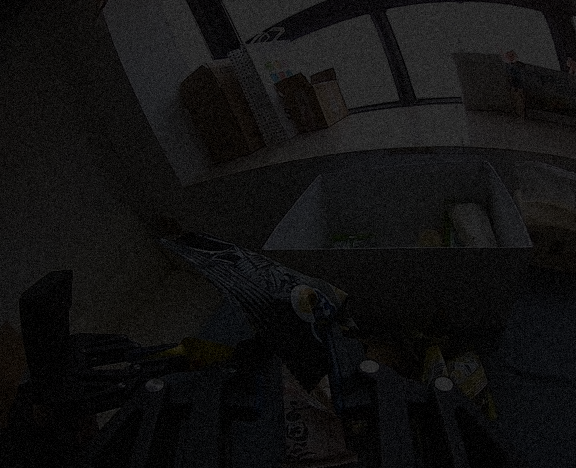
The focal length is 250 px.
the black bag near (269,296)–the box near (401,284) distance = 180 millimeters
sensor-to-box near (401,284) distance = 222 millimeters
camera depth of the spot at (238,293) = 88 millimeters
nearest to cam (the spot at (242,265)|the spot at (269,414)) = the spot at (242,265)
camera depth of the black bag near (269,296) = 90 millimeters
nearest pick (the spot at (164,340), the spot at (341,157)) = the spot at (341,157)
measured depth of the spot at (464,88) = 477 millimeters
